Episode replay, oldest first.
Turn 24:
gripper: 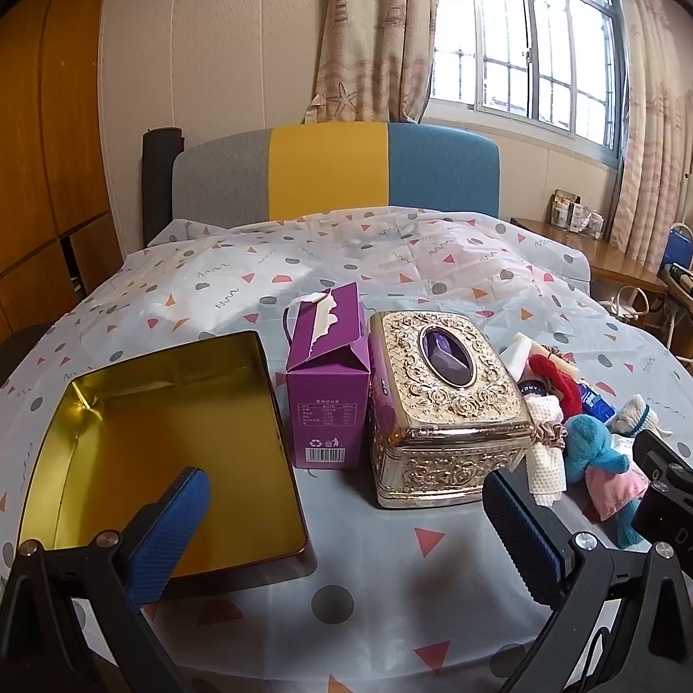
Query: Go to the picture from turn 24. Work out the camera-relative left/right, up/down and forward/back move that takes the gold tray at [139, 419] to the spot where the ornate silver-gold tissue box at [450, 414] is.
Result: 32.6 cm to the right / 2.8 cm up / 12.1 cm back
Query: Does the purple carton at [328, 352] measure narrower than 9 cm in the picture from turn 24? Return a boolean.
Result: True
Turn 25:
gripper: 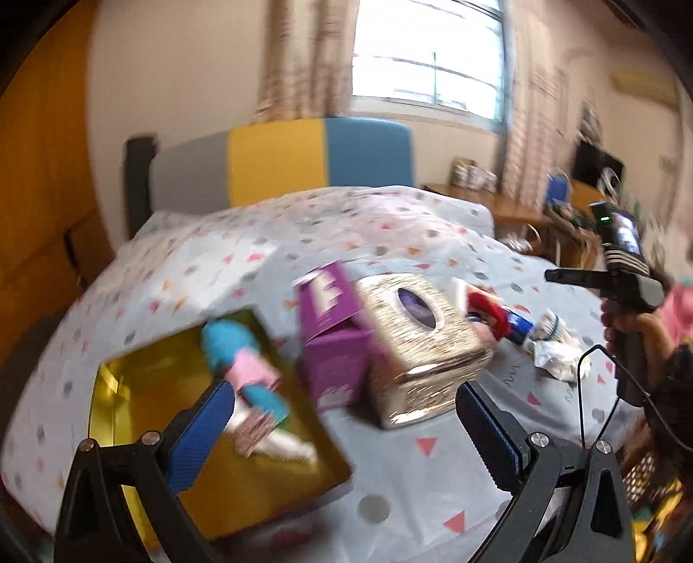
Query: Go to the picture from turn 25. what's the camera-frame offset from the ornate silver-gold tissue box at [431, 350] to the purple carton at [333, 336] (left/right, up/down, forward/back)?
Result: 9.2 cm to the left / 1.5 cm up / 0.7 cm back
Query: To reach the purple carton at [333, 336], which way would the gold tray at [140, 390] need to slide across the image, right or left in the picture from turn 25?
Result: Right
